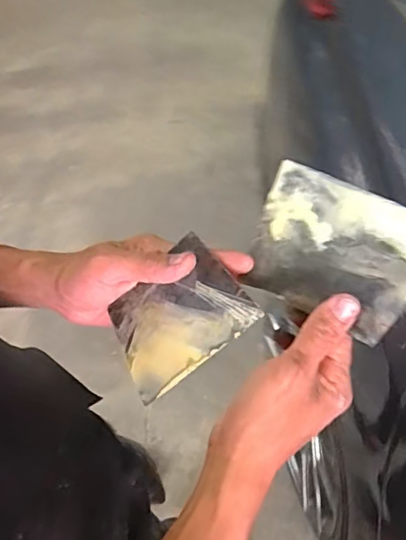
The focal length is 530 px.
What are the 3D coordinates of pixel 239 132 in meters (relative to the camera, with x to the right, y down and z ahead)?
(0.122, -0.451, 1.739)

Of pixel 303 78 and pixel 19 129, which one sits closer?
pixel 303 78

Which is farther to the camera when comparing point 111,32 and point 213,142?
point 111,32

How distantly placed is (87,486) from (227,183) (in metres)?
1.386

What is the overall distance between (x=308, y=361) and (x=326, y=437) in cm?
62.9

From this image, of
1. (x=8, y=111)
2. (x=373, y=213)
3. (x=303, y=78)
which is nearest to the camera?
(x=373, y=213)

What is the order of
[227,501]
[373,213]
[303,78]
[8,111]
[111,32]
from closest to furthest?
[227,501] < [373,213] < [303,78] < [8,111] < [111,32]

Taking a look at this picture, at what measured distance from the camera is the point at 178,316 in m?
0.402

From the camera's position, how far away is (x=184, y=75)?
193.9cm

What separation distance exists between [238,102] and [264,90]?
113 mm

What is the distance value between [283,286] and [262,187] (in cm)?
129.9

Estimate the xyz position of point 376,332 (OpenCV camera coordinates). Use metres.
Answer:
(0.118, 0.042, 0.353)

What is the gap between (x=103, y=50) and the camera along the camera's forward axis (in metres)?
2.134

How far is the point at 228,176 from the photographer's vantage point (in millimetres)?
1707

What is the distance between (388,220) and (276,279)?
0.299ft

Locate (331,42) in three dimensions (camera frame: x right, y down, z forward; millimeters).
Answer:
(348, -618, 1423)

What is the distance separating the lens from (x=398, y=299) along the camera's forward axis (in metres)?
0.353

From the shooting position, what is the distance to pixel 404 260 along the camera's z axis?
0.357m

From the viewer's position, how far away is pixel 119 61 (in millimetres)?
2081

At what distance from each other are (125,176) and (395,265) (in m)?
1.519

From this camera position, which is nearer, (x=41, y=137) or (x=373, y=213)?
(x=373, y=213)

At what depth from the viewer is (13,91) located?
6.706 ft

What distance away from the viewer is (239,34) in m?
1.845
